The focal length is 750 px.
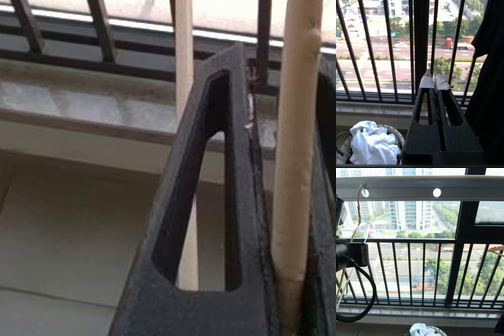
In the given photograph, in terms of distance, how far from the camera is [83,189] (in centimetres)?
153.0

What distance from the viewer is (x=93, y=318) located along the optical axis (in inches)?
56.68

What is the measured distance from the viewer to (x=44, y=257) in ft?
4.894

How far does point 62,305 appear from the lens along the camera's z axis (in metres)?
1.457

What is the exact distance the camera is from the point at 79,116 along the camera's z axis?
1.298 meters

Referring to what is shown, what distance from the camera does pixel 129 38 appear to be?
128.1 cm

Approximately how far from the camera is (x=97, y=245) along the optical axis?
4.889ft

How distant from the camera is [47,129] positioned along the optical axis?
140.2 centimetres
